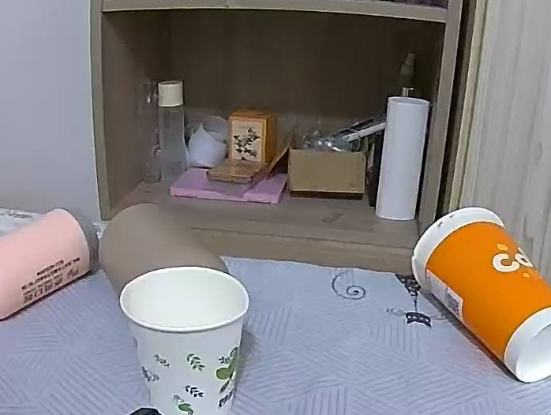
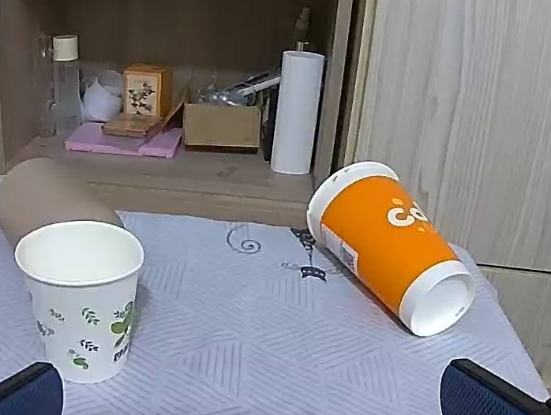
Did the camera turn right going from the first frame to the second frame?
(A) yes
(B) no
A
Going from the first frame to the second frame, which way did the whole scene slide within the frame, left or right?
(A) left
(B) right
A
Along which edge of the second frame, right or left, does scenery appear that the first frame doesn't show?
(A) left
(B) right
B
